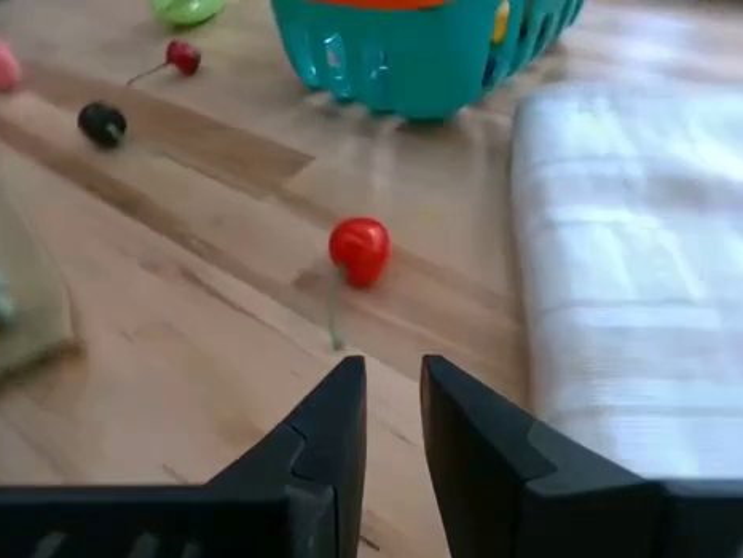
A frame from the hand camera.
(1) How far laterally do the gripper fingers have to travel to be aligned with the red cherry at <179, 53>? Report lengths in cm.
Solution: 12.6 cm to the left
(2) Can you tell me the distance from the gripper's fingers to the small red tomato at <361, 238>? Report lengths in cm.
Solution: roughly 9.8 cm
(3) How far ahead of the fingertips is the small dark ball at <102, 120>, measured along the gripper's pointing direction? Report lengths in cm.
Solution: roughly 20.4 cm
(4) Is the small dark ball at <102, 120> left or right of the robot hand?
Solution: left
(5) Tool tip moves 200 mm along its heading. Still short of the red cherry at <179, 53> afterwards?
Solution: yes
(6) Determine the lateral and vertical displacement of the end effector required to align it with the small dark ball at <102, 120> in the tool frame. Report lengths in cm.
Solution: 14.8 cm to the left; 4.2 cm up
